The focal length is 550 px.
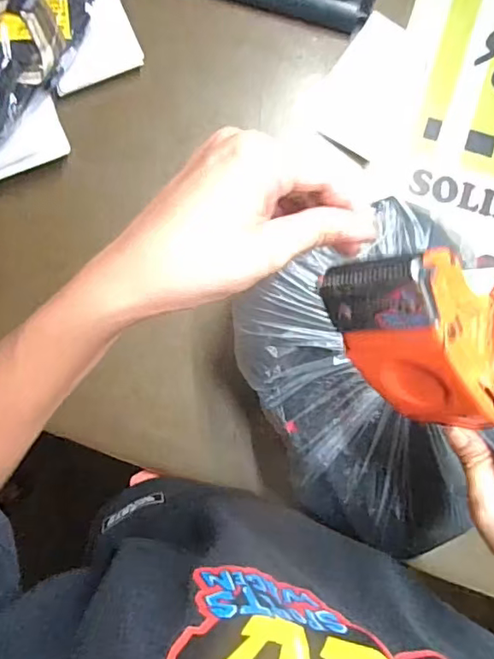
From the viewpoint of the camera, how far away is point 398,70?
2.162ft

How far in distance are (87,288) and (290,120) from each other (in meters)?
0.472

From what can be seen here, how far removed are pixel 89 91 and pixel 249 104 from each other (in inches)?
7.44

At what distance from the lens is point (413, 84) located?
65.8 cm

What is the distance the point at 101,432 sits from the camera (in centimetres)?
59.7

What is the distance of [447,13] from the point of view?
2.171 ft

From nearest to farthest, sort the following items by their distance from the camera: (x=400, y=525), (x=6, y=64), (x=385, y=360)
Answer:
(x=385, y=360), (x=400, y=525), (x=6, y=64)

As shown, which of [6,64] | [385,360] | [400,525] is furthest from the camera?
[6,64]

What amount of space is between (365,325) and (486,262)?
43.0cm

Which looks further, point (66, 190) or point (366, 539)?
point (66, 190)

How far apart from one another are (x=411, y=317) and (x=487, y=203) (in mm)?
460

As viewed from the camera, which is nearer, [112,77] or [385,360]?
[385,360]

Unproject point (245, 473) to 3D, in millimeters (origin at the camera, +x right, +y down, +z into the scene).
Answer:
(-2, 164, 614)

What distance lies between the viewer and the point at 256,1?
65.1 centimetres

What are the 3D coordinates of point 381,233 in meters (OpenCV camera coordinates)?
(0.114, -0.081, 0.473)

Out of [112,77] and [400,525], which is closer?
[400,525]

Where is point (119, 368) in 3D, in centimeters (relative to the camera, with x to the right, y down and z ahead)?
(-14.7, 4.5, 62.0)

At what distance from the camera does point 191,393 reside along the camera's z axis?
24.98 inches

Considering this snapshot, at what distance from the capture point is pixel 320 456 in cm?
47.6

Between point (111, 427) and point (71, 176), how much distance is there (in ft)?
0.983

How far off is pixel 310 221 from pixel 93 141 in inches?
18.93

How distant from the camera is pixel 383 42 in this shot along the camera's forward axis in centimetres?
65.8

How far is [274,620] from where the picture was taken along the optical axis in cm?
24.6
